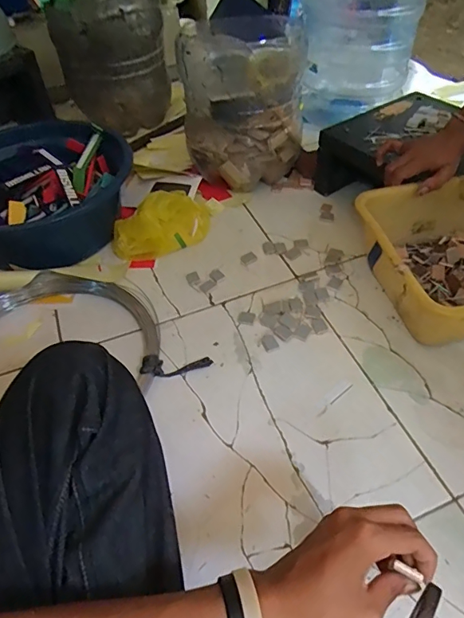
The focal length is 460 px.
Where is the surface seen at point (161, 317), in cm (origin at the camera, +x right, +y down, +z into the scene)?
(-11.2, 1.3, 72.5)

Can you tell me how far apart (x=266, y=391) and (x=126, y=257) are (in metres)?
0.356

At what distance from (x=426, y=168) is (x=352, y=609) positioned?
62.1cm

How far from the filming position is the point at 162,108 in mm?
1126

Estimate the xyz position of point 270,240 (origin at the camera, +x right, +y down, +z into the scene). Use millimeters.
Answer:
(70, -125, 823)

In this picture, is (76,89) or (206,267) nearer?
(206,267)

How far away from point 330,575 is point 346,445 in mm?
250

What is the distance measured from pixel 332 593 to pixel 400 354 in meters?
0.394

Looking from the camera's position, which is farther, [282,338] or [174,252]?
[174,252]

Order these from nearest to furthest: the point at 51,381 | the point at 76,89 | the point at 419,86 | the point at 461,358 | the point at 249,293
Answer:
the point at 51,381 < the point at 461,358 < the point at 249,293 < the point at 76,89 < the point at 419,86

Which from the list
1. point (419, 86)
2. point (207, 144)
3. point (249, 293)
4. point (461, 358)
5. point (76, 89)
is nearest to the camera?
point (461, 358)

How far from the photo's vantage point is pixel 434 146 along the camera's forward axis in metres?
0.727

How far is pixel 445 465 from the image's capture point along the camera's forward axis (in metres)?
0.557

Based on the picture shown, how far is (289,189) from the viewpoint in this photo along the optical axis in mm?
929

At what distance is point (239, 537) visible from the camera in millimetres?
519

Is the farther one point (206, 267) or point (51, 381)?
point (206, 267)

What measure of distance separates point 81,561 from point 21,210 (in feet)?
1.806

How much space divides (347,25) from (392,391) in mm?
903

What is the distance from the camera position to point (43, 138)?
843mm

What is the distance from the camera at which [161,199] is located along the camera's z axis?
0.787 meters

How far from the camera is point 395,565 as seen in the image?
0.378 metres

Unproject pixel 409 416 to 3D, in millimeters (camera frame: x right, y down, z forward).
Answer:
(232, 140, 600)

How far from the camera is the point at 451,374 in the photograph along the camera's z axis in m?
0.637
